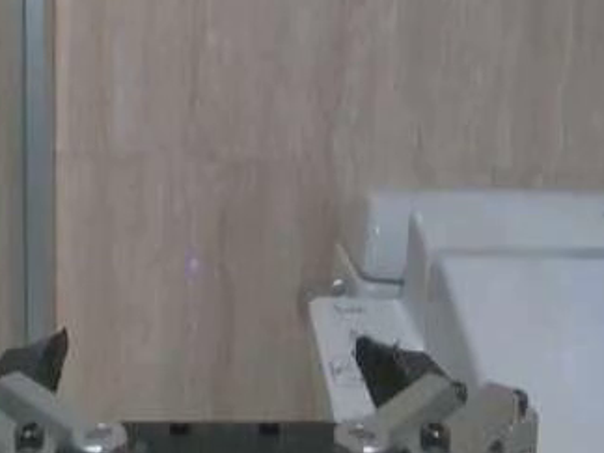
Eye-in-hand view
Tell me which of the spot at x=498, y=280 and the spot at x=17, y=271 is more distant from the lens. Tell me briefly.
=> The spot at x=17, y=271 is more distant.
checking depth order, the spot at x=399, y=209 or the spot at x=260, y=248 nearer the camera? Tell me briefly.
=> The spot at x=399, y=209 is nearer.
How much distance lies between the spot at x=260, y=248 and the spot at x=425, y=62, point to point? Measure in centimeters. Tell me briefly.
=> 27.6 cm or so.
